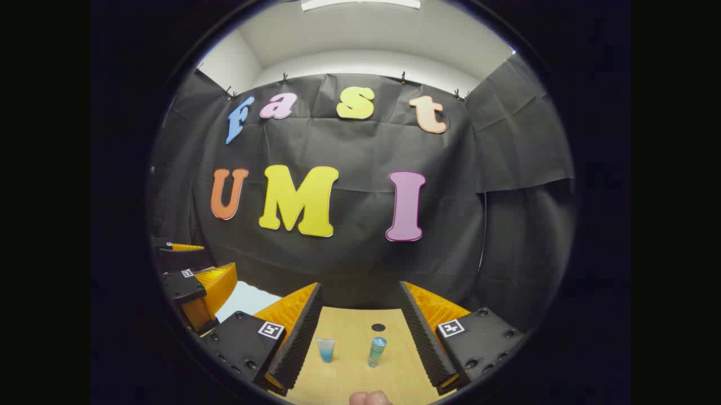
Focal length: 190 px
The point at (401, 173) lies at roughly seventy-four centimetres from the camera.
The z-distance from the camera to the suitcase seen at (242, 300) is sixty-seven centimetres.
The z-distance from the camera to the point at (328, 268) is seventy-six centimetres.
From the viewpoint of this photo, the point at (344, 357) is forty-three centimetres away.
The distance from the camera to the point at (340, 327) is sixty-two centimetres.
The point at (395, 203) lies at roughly seventy-four centimetres from the camera.
